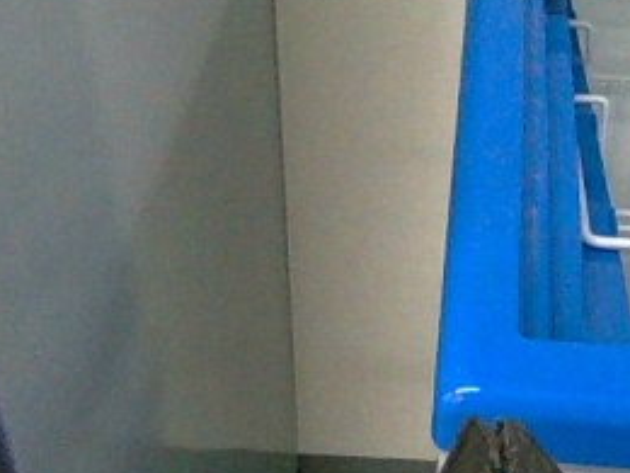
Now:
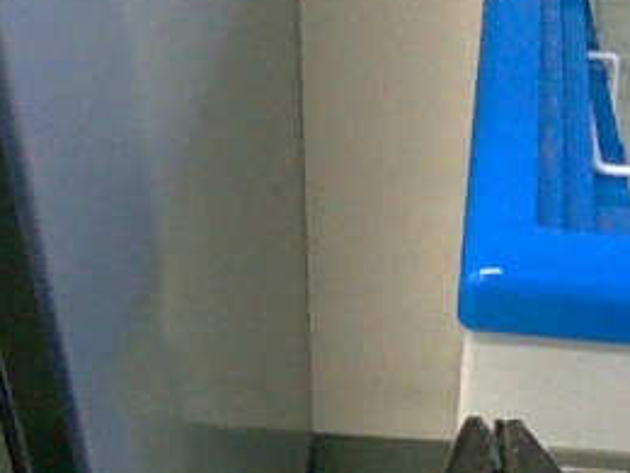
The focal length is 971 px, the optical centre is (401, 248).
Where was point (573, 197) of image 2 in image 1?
[559, 280]
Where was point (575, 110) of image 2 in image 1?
[562, 174]
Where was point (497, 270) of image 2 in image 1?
[475, 388]
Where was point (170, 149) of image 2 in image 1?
[129, 200]
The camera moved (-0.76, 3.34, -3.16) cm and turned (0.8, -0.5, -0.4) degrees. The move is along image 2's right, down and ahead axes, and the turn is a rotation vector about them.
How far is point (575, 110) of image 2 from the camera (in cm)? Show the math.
In image 1: (562, 174)
Lens distortion: small
Corrected for the turn = (562, 174) rotated by (-0.8, 0.5, 0.4) degrees = (571, 189)
Parallax in y = 189 − 110 = 79 px
Pixels from centre = 189 − 248 = -59 px
Depth = (focal length × move down − pixels from centre × move ahead) / parallax = (971 × 3.34 − (-59) × (-3.16)) / 79 = (3243.14 − 186.44) / 79 = 3056.7 / 79 = 38.7 cm
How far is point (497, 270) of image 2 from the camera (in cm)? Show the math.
In image 1: (475, 388)
Lens distortion: small
Corrected for the turn = (475, 388) rotated by (-0.8, 0.5, 0.4) degrees = (483, 403)
Parallax in y = 403 − 270 = 133 px
Pixels from centre = 403 − 248 = 155 px
Depth = (focal length × move down − pixels from centre × move ahead) / parallax = (971 × 3.34 − 155 × (-3.16)) / 133 = (3243.14 − (-489.8)) / 133 = 3732.94 / 133 = 28.1 cm
